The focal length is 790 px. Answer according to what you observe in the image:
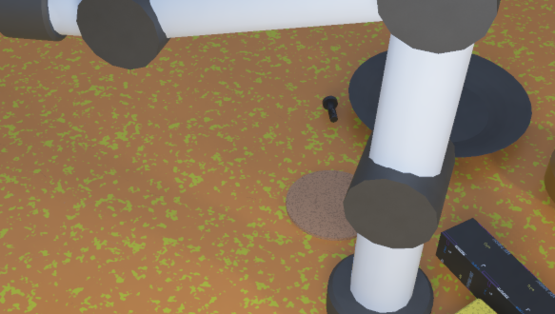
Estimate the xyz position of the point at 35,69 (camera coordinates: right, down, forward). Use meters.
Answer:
(-0.323, -0.116, 1.047)

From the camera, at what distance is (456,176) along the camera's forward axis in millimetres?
919

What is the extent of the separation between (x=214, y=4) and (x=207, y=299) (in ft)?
1.03

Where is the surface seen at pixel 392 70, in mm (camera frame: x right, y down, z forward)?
(82, -61, 566)

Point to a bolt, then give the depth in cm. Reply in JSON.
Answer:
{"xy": [330, 107], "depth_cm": 98.2}

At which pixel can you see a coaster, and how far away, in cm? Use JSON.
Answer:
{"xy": [321, 205], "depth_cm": 87.3}

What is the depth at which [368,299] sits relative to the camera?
2.377ft

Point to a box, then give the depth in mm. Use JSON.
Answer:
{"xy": [520, 298], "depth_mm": 747}

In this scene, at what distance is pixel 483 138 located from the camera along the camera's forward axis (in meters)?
0.96

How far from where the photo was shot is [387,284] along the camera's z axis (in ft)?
2.31

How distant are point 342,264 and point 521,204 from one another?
24.3cm

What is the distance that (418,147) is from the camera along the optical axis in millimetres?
595

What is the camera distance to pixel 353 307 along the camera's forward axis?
734 millimetres

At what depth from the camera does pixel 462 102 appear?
39.94 inches

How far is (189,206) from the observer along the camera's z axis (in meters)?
0.87
